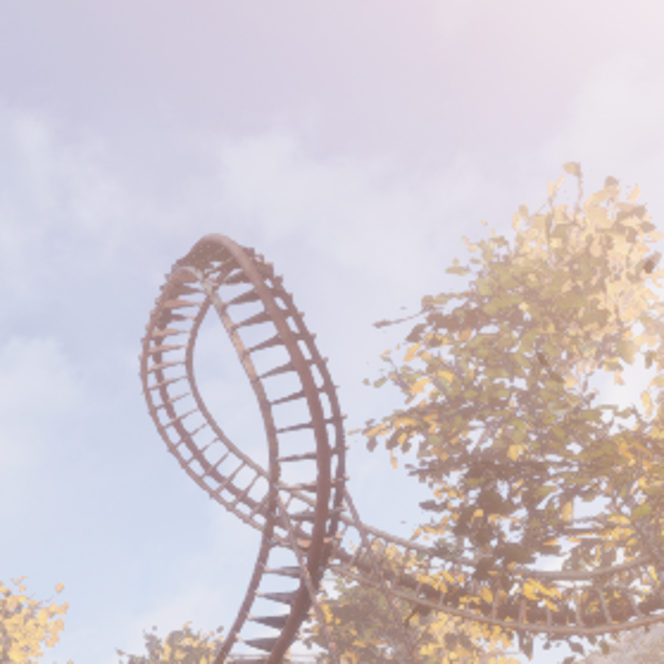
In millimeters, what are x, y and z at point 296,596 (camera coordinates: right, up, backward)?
(-1121, -7305, -21226)

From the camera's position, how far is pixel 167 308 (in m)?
29.2

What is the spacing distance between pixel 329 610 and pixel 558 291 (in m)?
24.2

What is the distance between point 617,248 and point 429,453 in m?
11.0

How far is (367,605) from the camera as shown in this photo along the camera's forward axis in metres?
43.6

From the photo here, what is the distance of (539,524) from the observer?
2560cm

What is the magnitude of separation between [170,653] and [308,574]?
50.1 metres

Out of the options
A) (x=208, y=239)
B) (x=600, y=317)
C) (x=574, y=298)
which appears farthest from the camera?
(x=600, y=317)

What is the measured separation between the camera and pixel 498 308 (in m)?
28.5

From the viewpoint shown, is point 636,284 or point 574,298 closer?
point 574,298

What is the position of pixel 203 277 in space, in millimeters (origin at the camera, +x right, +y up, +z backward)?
(-4045, 1676, -22936)

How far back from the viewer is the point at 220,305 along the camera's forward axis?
22.1m

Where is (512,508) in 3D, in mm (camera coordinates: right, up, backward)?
(5194, -5226, -23540)

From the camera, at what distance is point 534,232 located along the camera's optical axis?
30.8 metres

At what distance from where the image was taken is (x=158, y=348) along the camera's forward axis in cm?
3105

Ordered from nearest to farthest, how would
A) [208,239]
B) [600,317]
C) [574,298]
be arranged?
[208,239] → [574,298] → [600,317]

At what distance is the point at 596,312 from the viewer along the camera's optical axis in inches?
1088

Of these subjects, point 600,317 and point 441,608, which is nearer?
point 441,608

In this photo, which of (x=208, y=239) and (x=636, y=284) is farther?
(x=636, y=284)

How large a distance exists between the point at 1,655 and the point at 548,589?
189 ft

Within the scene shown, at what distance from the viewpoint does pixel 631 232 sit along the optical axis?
28.7m

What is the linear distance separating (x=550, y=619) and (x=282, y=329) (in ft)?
47.2

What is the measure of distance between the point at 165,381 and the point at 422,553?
1249 cm
